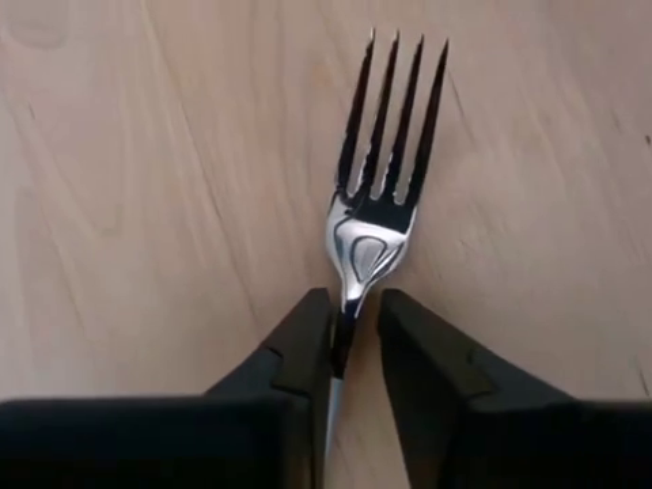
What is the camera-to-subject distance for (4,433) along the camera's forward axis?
1.32 inches

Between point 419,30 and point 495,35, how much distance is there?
1.8 cm

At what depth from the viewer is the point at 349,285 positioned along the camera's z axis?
9.9 centimetres

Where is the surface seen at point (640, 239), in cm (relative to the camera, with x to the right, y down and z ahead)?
(7.1, -0.1, 10.2)

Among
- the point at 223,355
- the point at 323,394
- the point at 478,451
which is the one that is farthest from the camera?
the point at 223,355

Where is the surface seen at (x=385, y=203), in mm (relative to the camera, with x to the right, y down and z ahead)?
(13, -9, 100)

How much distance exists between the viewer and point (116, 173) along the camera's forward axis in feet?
0.376

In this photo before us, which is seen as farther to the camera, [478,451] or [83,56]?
[83,56]

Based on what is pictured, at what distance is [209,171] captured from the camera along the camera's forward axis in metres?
0.112

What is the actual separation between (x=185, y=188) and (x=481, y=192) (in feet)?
0.242

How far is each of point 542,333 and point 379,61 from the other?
76 mm

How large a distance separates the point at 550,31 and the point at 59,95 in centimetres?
12.6

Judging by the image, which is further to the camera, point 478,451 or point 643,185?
point 643,185

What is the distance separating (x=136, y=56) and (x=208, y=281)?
63mm

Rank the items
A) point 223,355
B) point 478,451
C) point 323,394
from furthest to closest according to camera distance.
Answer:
point 223,355
point 323,394
point 478,451

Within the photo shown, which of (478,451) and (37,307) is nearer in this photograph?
(478,451)

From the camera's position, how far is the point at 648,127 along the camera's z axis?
4.00 inches

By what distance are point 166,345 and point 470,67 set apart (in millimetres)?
103

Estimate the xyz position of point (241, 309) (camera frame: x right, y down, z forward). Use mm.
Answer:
(-22, 16, 111)

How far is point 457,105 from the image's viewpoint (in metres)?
0.106

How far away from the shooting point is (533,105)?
0.342ft

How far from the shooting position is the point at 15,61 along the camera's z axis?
0.387 feet

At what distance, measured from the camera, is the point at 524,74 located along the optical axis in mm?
104
